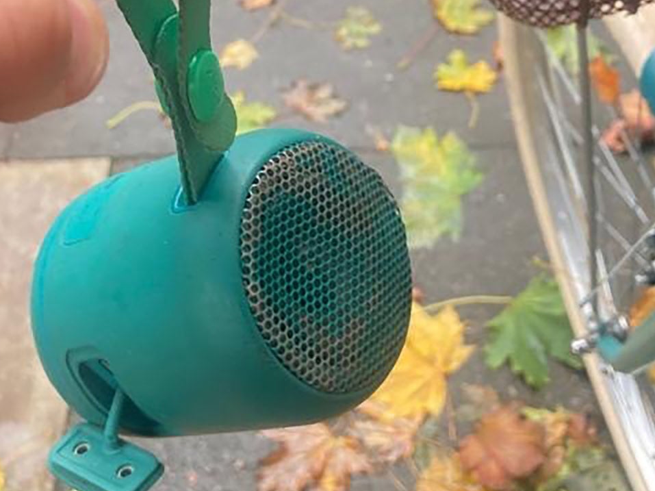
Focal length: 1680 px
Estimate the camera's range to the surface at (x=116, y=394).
approximately 37.7cm
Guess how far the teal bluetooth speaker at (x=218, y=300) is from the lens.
approximately 34.7cm
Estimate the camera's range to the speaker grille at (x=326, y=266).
approximately 35.7cm
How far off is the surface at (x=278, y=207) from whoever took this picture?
approximately 35.3cm
